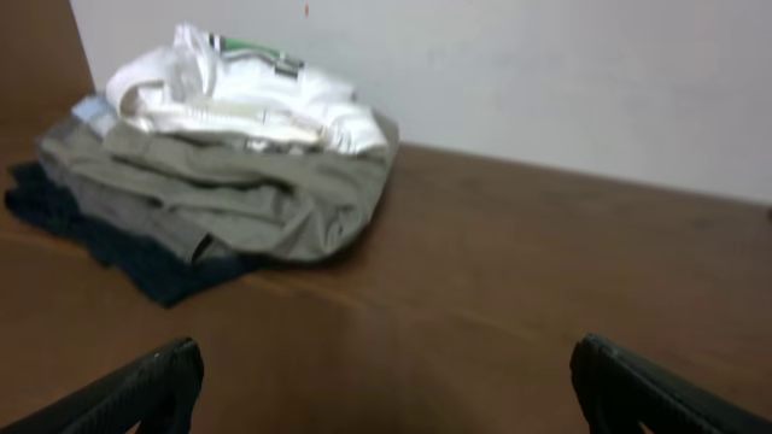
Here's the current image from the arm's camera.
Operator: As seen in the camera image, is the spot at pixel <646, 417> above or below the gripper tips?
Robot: below
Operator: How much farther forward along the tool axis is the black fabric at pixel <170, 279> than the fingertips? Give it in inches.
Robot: 7.1
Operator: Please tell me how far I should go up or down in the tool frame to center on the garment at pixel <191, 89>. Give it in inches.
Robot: up 0.8
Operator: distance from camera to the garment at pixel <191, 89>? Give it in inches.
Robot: 14.1
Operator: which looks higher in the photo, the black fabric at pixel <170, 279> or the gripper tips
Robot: the black fabric at pixel <170, 279>
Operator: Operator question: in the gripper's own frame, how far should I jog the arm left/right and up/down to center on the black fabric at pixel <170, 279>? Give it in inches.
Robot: left 6.7; down 4.1
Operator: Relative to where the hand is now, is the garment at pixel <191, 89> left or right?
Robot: left
